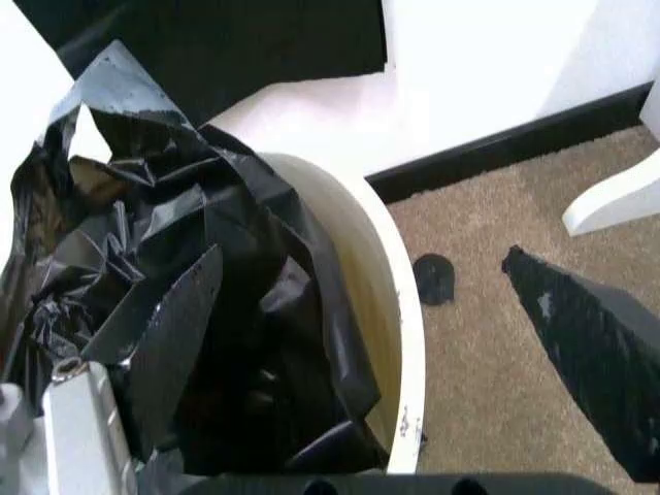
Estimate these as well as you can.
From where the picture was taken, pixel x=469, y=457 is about 368 millimetres away.
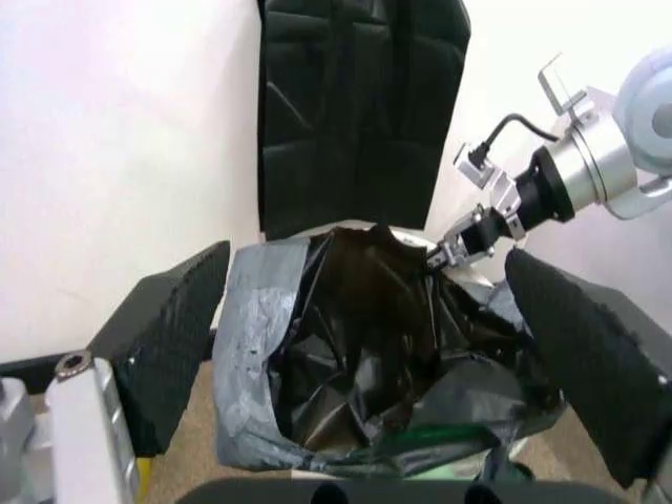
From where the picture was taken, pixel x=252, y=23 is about 429 millimetres away.
